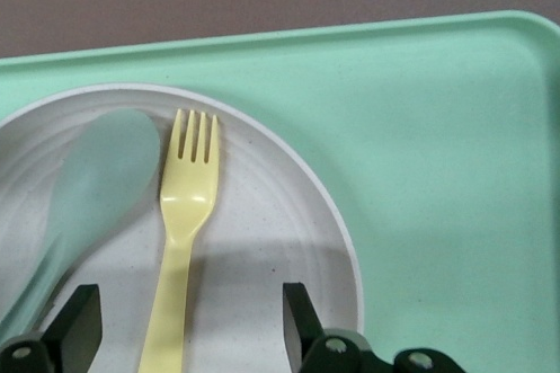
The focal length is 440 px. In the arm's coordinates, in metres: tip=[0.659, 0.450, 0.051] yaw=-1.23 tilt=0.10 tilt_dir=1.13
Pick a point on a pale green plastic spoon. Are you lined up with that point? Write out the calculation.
Pale green plastic spoon: pixel (87, 206)
Going straight down, the gripper lands at: (202, 264)
Error right in the picture ≈ -0.048 m
Error up in the picture ≈ 0.031 m
Picture right, in the arm's axes = (cos(yaw), sin(yaw)) = (cos(-1.23), sin(-1.23)) = (0.334, -0.942)
Picture up, in the arm's axes = (-sin(yaw), cos(yaw)) = (0.942, 0.334)
Move = error right * picture right + error up * picture up = -0.048 * (0.334, -0.942) + 0.031 * (0.942, 0.334) = (0.013, 0.056) m
New position = tip + move = (0.659, 0.450) + (0.013, 0.056) = (0.672, 0.506) m
Distance to move = sqrt(0.013^2 + 0.056^2) = 0.057 m
Lined up (within 0.02 m)? 0.057 >= 0.02, so no
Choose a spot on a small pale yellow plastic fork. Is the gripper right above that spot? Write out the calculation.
Small pale yellow plastic fork: pixel (177, 241)
Going straight down, the gripper lands at: (202, 264)
Error right in the picture ≈ -0.011 m
Error up in the picture ≈ 0.013 m
Picture right, in the arm's axes = (cos(yaw), sin(yaw)) = (cos(-1.23), sin(-1.23)) = (0.334, -0.942)
Picture up, in the arm's axes = (-sin(yaw), cos(yaw)) = (0.942, 0.334)
Move = error right * picture right + error up * picture up = -0.011 * (0.334, -0.942) + 0.013 * (0.942, 0.334) = (0.009, 0.015) m
New position = tip + move = (0.659, 0.450) + (0.009, 0.015) = (0.668, 0.465) m
Distance to move = sqrt(0.009^2 + 0.015^2) = 0.017 m
Lined up (within 0.02 m)? 0.017 < 0.02, so yes
